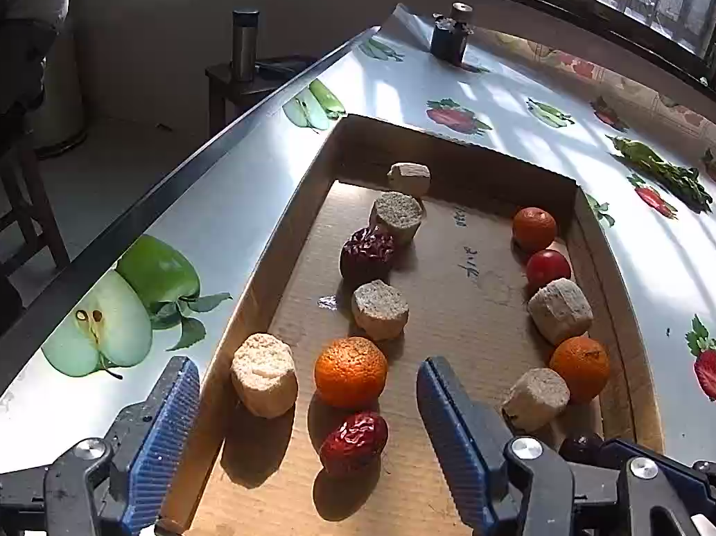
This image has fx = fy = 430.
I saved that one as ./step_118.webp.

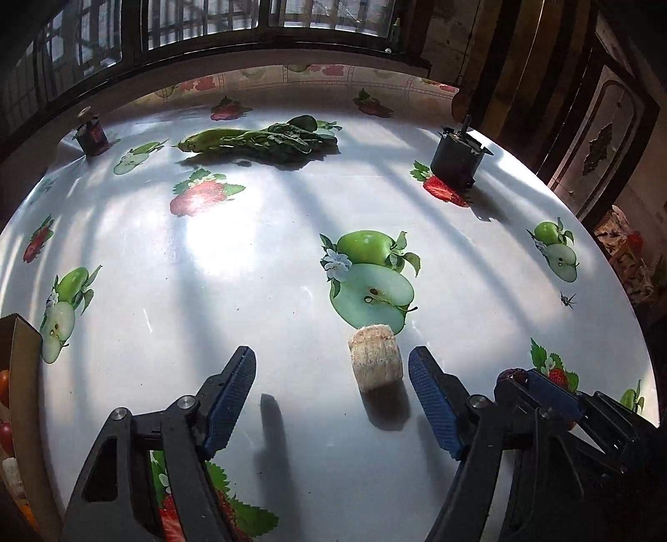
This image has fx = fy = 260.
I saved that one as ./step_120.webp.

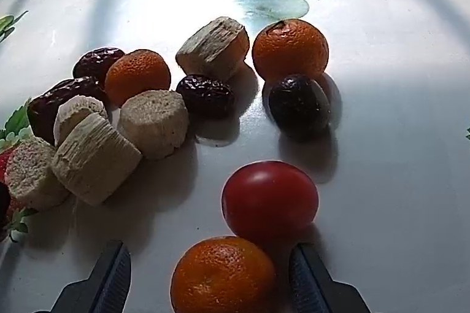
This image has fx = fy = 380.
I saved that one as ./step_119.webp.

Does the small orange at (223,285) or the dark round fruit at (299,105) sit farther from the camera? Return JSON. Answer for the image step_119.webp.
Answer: {"result": "dark round fruit"}
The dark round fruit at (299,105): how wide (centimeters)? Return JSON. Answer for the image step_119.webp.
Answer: {"result_cm": 2.4}
